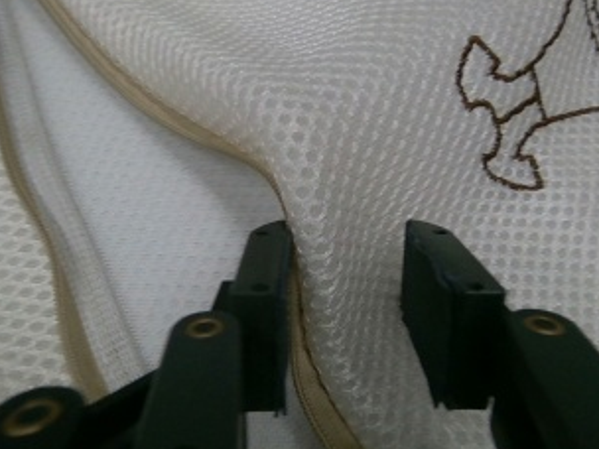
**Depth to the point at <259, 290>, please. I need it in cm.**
7.4cm

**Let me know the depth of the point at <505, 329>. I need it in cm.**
6.7cm

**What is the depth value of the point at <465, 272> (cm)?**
7.5cm

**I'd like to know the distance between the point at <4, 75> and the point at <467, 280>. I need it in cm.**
15.0cm

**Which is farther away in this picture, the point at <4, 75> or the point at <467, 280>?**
the point at <4, 75>

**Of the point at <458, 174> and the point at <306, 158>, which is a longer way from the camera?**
the point at <458, 174>

